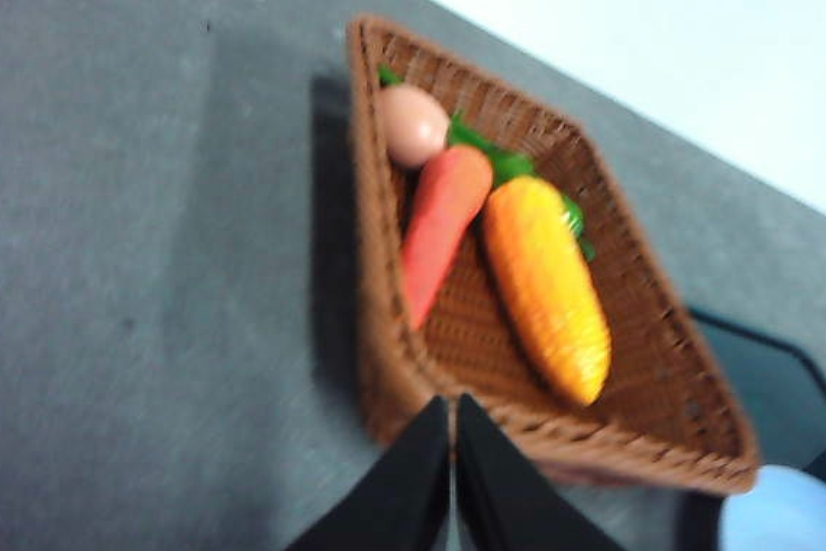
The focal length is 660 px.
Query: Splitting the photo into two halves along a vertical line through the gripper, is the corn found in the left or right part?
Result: Right.
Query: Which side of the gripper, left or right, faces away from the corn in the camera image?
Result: Left.
